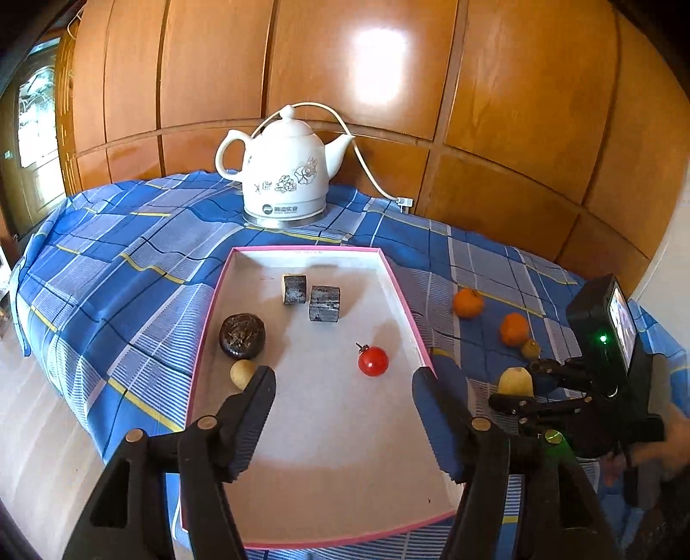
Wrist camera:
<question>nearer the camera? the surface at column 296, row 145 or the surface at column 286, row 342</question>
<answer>surface at column 286, row 342</answer>
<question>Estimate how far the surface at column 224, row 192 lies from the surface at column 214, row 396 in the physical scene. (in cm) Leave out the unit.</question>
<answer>44.8</answer>
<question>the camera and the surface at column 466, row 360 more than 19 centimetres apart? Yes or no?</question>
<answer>Yes.</answer>
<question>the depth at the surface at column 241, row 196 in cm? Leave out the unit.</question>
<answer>47.8</answer>
